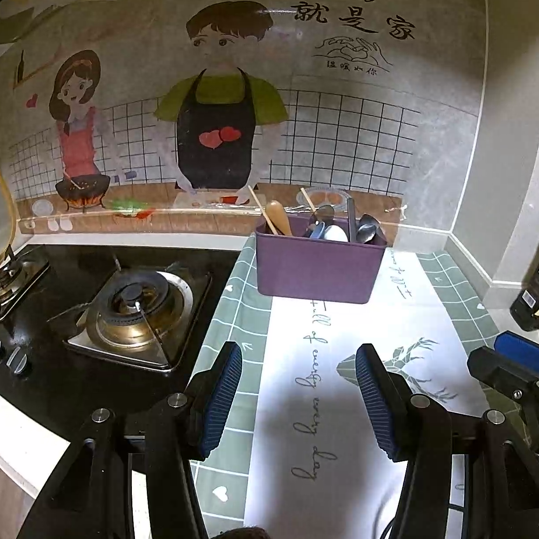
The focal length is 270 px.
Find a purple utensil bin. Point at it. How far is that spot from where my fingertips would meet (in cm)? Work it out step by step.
Where the fingertips would meet: at (297, 347), depth ≈ 13.1 cm
Purple utensil bin: at (302, 268), depth ≈ 38.7 cm
Ahead = object depth − fingertip depth = 38.7 − 13.1 = 25.6 cm
Right of the fingertips ≈ 0.7 cm
Down from the fingertips ≈ -4.7 cm
Straight-line distance = √(ahead² + right² + down²) = √(25.6² + 0.7² + (-4.7)²) = 26.0 cm
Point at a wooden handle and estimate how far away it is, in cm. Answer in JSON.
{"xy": [268, 220], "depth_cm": 40.9}
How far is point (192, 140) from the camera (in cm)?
46.2
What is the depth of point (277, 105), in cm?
42.8
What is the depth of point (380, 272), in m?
0.501
